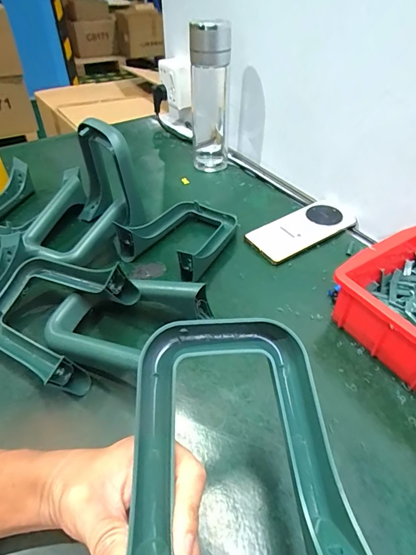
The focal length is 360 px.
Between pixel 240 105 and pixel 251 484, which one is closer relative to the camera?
pixel 251 484

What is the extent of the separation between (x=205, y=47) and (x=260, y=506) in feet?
2.033

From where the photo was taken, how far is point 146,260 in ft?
1.676

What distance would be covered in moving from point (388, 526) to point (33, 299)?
0.436 m

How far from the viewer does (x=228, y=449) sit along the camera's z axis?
0.318 metres

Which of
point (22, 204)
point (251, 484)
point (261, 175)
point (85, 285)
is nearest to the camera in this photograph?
point (251, 484)

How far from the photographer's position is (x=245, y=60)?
0.630 meters

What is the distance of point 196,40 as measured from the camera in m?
0.563

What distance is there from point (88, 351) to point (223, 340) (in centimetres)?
16.4

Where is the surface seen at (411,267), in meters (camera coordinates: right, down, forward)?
(0.256, -0.012, 0.446)

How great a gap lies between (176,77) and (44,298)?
0.591m

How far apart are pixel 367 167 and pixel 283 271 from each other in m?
0.200

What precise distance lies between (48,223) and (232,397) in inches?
14.43

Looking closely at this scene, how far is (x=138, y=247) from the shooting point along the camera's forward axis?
19.84 inches

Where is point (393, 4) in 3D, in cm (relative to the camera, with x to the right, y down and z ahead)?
(26.2, -38.6, 50.2)

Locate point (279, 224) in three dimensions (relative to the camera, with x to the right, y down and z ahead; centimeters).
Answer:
(11.0, -8.2, 54.5)

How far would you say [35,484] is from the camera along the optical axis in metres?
0.244

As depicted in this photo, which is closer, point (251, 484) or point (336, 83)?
point (251, 484)

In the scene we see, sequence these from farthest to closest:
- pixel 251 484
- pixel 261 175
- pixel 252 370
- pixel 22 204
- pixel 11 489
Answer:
1. pixel 261 175
2. pixel 22 204
3. pixel 252 370
4. pixel 251 484
5. pixel 11 489

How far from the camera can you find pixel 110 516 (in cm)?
20.3

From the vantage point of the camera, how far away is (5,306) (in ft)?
1.345

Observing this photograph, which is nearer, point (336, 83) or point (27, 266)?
point (27, 266)

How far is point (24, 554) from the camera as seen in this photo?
263 millimetres
